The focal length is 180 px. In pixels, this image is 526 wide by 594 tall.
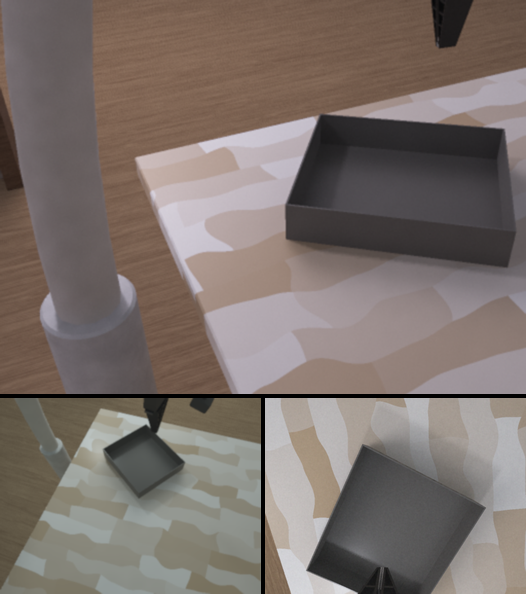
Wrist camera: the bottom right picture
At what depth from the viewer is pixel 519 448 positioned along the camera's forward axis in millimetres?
305

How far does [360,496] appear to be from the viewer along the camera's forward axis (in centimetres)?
32.5

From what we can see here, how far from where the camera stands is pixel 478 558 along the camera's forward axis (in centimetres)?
34.9

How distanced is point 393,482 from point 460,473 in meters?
0.12

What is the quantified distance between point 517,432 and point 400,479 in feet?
0.67

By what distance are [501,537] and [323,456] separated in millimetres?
349

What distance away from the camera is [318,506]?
33.4 cm

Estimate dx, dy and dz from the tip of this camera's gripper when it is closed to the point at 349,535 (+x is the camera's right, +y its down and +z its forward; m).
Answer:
(-0.075, 0.005, 0.187)

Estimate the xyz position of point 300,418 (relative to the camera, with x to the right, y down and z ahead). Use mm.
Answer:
(-155, -127, 302)

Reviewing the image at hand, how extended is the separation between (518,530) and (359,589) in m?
0.30

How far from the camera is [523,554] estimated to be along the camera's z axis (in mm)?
345

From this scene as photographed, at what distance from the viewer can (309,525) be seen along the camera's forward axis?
1.123 feet

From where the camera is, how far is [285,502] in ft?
1.09

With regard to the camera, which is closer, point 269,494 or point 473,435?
point 473,435

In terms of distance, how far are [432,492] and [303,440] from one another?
0.23 metres

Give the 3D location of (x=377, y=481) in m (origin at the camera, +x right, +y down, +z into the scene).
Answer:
(-0.031, -0.026, 0.319)

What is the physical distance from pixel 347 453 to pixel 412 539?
0.631 ft

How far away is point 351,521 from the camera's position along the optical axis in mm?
336

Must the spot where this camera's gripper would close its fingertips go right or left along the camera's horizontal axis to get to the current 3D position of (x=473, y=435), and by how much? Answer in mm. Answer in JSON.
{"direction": "right", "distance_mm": 138}

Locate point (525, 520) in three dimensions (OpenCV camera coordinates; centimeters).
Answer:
(23.3, 4.4, 33.1)

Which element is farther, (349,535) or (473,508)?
(349,535)

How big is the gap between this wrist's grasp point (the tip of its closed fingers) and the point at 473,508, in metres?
0.21

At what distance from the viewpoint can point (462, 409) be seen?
294 mm
